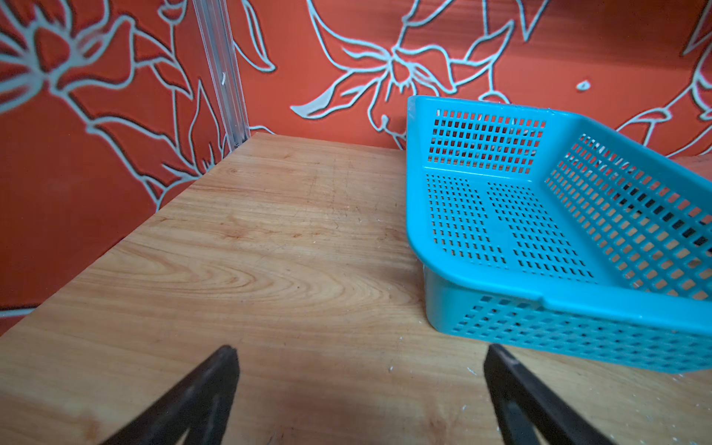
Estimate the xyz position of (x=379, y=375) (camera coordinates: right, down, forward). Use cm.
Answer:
(1.4, 10.7, 17.9)

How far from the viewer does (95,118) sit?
0.267 meters

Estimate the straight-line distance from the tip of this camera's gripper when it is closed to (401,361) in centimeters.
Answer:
11.0

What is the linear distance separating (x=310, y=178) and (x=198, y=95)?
0.218 meters

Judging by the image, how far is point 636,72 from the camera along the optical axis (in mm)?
398

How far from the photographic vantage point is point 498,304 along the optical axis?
149 millimetres

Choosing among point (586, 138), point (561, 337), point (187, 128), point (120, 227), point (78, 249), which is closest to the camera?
point (561, 337)

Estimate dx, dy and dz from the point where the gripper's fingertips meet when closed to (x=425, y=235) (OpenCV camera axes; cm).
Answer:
(3.6, -4.0, 4.3)

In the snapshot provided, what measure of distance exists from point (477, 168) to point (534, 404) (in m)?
0.394

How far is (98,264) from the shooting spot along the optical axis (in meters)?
0.239

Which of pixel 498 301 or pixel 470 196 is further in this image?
pixel 470 196

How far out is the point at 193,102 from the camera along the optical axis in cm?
38.7

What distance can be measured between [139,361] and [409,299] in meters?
0.210

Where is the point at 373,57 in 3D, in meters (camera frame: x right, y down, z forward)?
(0.022, -0.243, 0.412)

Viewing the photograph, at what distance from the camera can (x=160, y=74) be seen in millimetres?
331

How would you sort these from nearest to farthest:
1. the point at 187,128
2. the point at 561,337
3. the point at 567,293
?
the point at 567,293 → the point at 561,337 → the point at 187,128

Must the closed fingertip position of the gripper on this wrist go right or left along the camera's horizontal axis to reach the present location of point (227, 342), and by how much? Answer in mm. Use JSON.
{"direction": "left", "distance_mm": 102}

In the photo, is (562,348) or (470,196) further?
(470,196)

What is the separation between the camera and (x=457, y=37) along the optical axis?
39.9 cm

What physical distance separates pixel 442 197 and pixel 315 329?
0.251 metres

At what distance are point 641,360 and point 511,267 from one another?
4.15 inches

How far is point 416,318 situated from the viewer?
21.5 centimetres

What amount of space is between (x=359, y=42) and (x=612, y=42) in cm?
39.0

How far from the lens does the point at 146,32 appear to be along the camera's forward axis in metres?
0.307

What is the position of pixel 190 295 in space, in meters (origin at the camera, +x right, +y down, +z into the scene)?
(-0.150, 0.066, 0.219)

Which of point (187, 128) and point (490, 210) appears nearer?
point (490, 210)

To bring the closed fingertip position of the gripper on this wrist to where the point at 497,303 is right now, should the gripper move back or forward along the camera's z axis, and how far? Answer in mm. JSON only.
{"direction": "forward", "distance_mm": 53}
